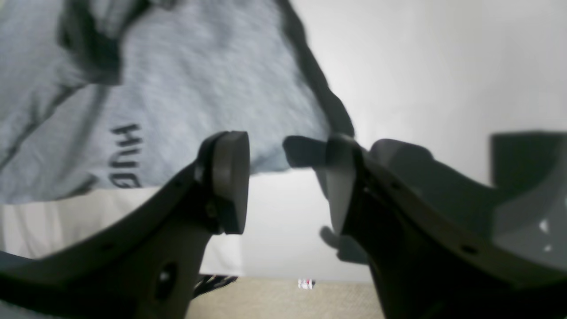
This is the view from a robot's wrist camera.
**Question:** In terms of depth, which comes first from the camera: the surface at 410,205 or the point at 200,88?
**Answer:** the surface at 410,205

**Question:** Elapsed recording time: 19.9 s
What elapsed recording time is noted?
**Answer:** 19.9 s

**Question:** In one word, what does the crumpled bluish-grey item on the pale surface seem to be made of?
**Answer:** Fabric

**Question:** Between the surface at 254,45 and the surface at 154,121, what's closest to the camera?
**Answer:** the surface at 254,45

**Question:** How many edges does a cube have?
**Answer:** Twelve edges

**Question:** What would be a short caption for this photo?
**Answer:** Robot gripper above crumpled cloth

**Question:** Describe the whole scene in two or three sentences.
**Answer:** A dark gripper with two fingers reaches over a bluish-grey piece of fabric with dark lettering and pale markings. The fabric lies on a pale, flat surface, with dark shadows to the right. The view is somewhat blurry.

